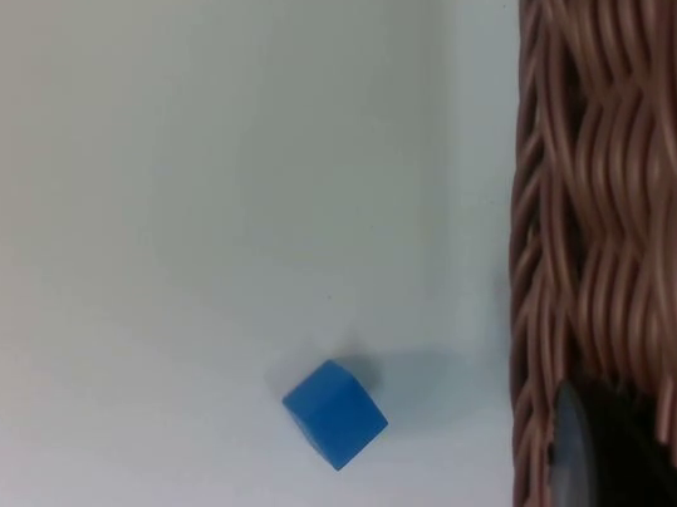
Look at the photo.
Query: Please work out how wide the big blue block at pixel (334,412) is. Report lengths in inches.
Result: around 1.5 in
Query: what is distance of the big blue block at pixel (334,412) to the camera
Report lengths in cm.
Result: around 32.7 cm
